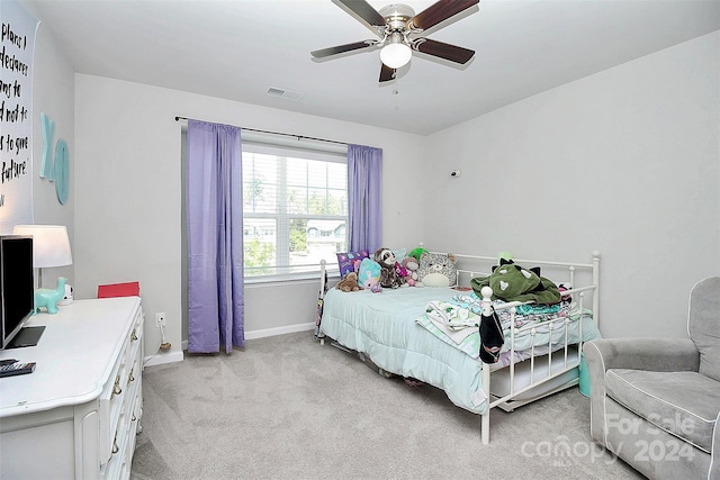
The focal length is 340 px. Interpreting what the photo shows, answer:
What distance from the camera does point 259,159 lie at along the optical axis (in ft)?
11.8

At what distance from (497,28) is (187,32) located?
1948 mm

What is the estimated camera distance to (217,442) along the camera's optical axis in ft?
6.12

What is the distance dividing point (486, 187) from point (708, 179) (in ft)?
5.59

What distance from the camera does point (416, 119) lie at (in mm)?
3834

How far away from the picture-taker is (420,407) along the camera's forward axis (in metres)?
2.24

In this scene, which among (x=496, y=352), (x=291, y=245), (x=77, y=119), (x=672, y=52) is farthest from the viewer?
(x=291, y=245)

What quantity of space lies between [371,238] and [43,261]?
115 inches

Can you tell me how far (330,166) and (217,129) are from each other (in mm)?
1302

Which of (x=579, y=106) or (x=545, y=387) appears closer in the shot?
(x=545, y=387)

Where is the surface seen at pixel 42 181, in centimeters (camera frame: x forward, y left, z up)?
(200, 188, 35)

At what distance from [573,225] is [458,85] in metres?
1.54

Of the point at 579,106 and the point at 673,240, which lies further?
the point at 579,106

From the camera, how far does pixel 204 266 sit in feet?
10.1

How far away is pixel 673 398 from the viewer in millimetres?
1496

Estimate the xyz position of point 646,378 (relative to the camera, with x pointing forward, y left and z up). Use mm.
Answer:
(1693, -1440, -696)

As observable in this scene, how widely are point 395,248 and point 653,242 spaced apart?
2.52 meters

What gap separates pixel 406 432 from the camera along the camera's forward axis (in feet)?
6.45

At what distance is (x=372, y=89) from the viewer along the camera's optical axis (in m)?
3.02

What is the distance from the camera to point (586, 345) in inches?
74.2

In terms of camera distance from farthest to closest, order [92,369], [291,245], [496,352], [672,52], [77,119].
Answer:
[291,245] > [77,119] > [672,52] > [496,352] > [92,369]

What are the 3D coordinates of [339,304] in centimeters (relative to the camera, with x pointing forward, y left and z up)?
(320, 20, -61)

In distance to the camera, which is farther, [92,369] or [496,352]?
[496,352]
